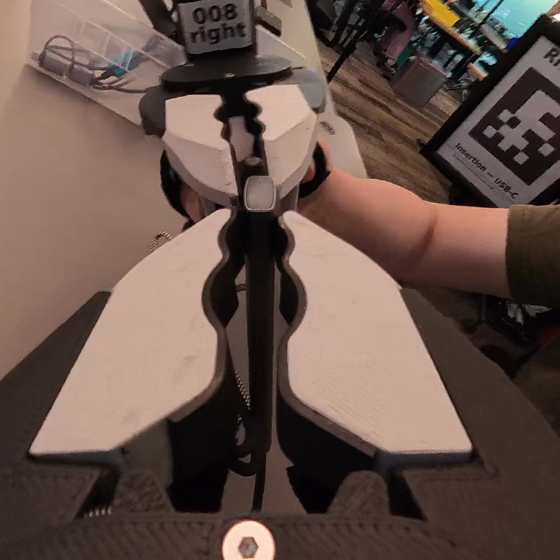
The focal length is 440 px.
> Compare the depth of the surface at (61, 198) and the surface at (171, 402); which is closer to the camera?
The surface at (171, 402).
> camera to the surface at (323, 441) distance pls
2.8 in.
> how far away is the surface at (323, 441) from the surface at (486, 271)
16.9 in.
